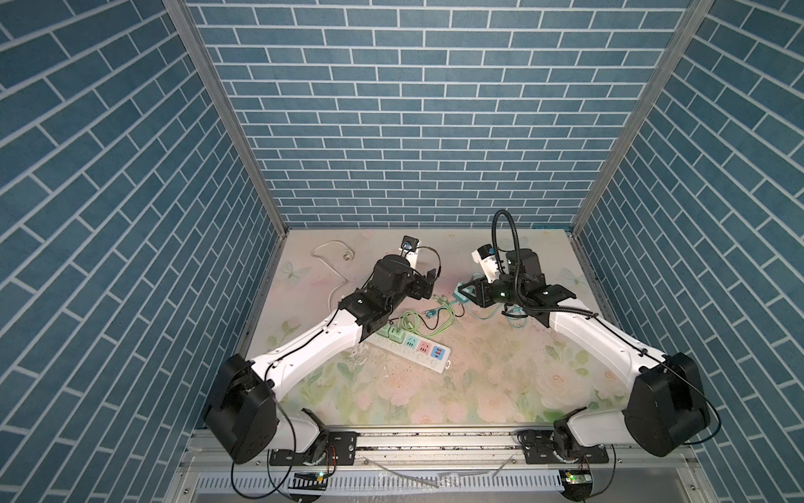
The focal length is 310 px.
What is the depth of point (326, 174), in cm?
108.0
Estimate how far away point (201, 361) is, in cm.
80.5
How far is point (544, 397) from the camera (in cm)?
83.6
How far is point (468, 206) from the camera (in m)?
1.19
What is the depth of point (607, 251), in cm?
107.9
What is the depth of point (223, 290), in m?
0.90
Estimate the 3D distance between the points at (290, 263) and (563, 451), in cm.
99.5
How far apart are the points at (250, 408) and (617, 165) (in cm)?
119.6
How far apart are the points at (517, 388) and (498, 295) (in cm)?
31.3
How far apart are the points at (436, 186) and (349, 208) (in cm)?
35.1
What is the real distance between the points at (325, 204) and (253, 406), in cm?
89.1
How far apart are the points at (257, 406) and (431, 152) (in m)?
0.86
